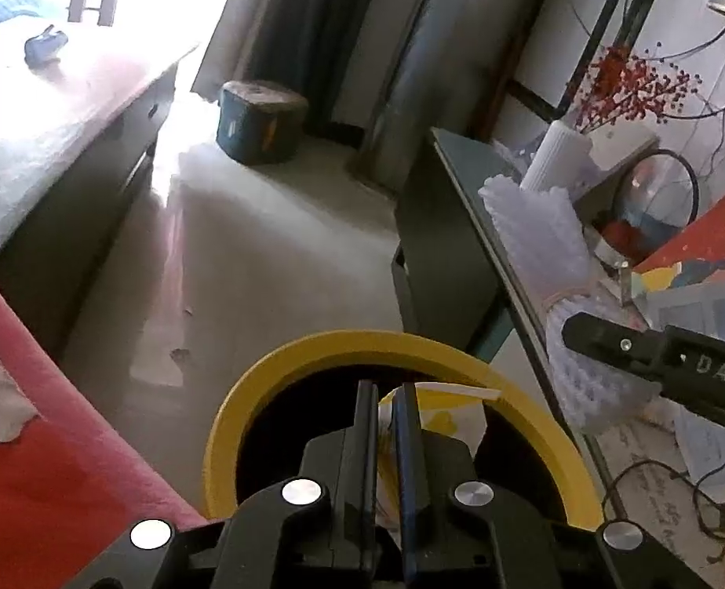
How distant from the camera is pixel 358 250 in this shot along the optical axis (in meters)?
1.431

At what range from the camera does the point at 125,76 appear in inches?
36.11

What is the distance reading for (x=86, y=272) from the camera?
88.2 cm

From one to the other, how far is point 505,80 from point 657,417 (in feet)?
4.855

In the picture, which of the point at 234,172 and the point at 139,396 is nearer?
the point at 139,396

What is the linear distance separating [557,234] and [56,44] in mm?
1162

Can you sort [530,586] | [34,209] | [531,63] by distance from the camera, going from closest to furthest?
[530,586]
[34,209]
[531,63]

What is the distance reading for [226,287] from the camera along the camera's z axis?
113.4 centimetres

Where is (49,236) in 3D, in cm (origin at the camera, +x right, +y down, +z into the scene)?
(-45.2, -7.9, 58.6)

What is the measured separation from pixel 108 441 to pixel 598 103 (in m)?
1.002

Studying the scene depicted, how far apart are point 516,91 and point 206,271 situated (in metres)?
1.247

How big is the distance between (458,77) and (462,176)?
80.0 centimetres

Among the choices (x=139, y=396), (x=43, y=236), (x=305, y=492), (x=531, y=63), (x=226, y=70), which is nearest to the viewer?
(x=305, y=492)

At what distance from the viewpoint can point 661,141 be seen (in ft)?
2.851

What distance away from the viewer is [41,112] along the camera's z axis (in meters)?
0.671

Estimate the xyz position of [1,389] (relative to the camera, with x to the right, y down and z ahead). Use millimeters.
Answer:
(-156, 42, 162)

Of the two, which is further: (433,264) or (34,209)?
(433,264)

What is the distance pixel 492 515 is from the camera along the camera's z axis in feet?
0.214

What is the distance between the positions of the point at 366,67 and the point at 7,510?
1.972 m

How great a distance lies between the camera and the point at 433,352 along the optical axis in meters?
0.377

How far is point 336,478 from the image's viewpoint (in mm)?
79

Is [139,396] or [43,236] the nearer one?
[43,236]

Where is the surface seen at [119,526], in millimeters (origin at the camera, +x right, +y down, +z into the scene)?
(-89, 85, 145)
